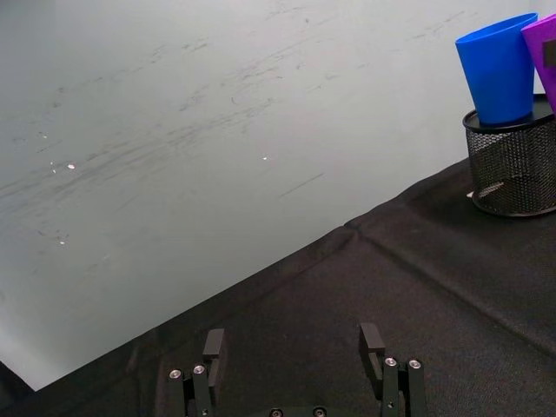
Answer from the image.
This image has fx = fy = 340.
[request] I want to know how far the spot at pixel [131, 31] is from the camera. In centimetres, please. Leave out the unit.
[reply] 55.6
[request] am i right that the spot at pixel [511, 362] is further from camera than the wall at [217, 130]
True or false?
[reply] False
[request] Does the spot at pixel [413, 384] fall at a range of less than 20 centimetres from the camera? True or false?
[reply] True
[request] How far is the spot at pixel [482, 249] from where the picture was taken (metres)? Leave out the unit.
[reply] 0.319
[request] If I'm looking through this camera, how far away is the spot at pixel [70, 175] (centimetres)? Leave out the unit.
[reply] 58.5
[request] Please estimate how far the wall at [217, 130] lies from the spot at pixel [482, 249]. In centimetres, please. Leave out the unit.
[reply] 48.7
